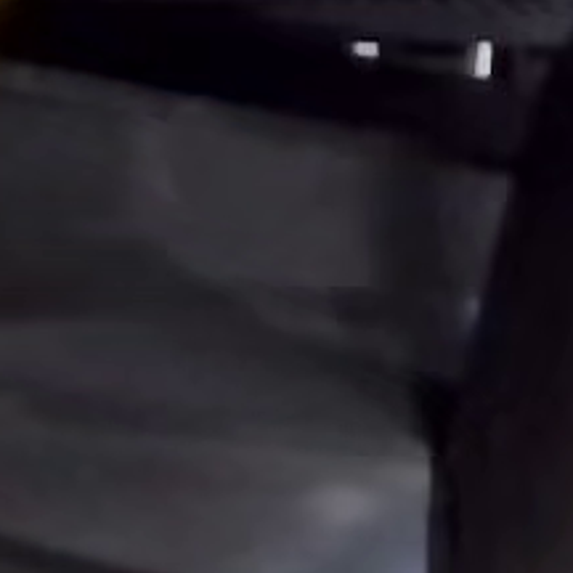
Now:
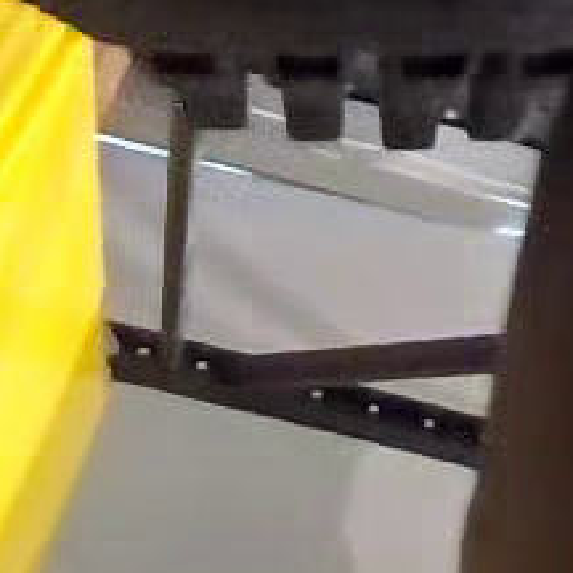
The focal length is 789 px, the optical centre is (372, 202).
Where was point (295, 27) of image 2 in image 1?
on the gripper
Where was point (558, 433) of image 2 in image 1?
on the gripper
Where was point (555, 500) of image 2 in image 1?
on the gripper
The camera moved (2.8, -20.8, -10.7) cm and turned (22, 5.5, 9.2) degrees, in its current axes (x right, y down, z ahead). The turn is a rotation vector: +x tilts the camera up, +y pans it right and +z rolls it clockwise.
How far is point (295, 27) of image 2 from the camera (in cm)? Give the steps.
Match in image 1: it moves with the camera, so can't triangulate
Estimated depth ≈ 7.0 cm
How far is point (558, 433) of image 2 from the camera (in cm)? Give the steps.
Match in image 1: it moves with the camera, so can't triangulate
Estimated depth ≈ 6.2 cm
